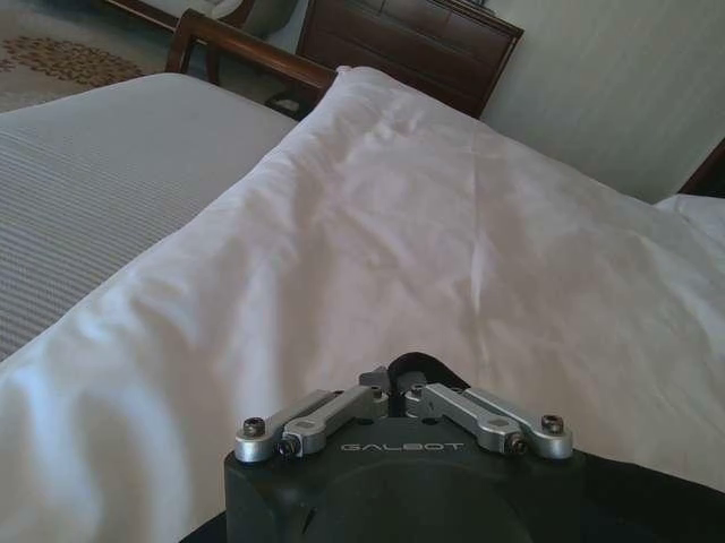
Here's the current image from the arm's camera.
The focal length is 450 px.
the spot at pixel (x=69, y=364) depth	27.0 cm
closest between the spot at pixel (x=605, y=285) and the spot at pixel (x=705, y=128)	the spot at pixel (x=605, y=285)
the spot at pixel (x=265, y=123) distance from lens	114.9 cm
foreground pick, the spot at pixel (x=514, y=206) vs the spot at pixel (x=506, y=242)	the spot at pixel (x=506, y=242)
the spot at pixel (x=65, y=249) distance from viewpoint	56.9 cm
